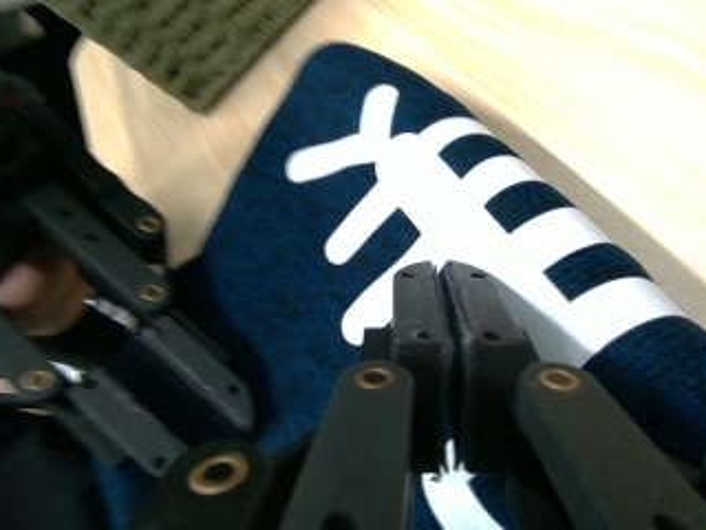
Is the spot at pixel (x=332, y=325) further back in the scene than the cloth at (x=473, y=210)? Answer yes or no.
Answer:
yes
What's the 3D distance the spot at pixel (x=272, y=197) to the cloth at (x=473, y=210) (cm)? Number only.
Answer:
8.5
Between the spot at pixel (x=126, y=266) and the spot at pixel (x=576, y=47), what's the distance (cm)? Number only.
Answer:
15.6
distance camera the spot at pixel (x=129, y=471)
Give it in cm. Number only.
Answer:
13.9
Report the point-to-point distance between the spot at pixel (x=332, y=325) and the spot at pixel (x=195, y=47). Give it in cm. Number only.
Answer:
18.0
The spot at pixel (x=206, y=250) or the spot at pixel (x=126, y=266), farther from camera?
Answer:
spot at pixel (x=206, y=250)
